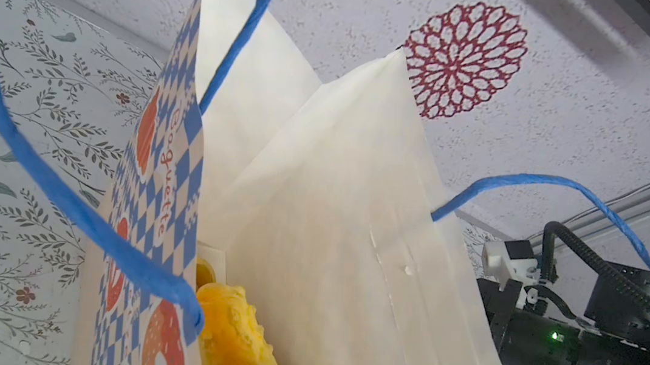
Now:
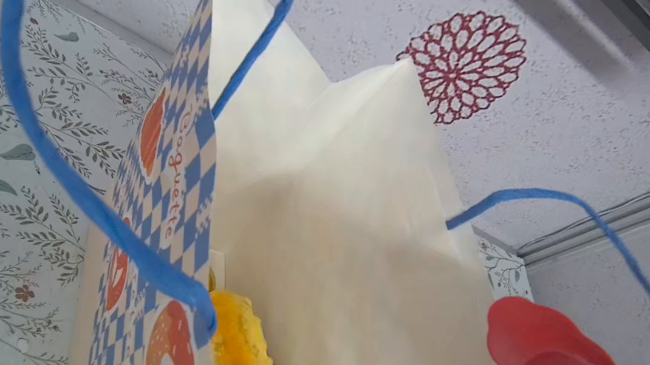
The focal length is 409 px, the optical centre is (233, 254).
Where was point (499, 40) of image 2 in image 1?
[499, 31]
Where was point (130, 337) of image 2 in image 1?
[128, 337]
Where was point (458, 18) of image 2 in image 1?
[458, 10]
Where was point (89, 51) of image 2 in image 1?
[87, 51]
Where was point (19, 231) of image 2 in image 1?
[19, 233]
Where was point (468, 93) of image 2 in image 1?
[469, 85]
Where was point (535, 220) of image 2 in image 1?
[539, 212]
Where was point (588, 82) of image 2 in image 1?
[591, 72]
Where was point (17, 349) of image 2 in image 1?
[19, 351]
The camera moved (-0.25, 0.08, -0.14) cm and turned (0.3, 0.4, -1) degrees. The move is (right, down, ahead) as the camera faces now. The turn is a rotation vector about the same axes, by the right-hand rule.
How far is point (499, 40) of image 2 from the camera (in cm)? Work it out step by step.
Same point in image 1: (499, 31)
Lens distortion: small, but non-square pixels can throw off triangulation
Depth by eye ≈ 51.9 cm
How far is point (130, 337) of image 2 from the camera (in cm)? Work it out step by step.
Same point in image 1: (128, 337)
Lens distortion: small
With the camera's turn undone = (128, 337) rotated by (-0.3, -0.4, 1) degrees = (123, 338)
Parallax in x = 123 - 130 = -7 px, too small to triangulate
Depth by eye ≈ 18.9 cm
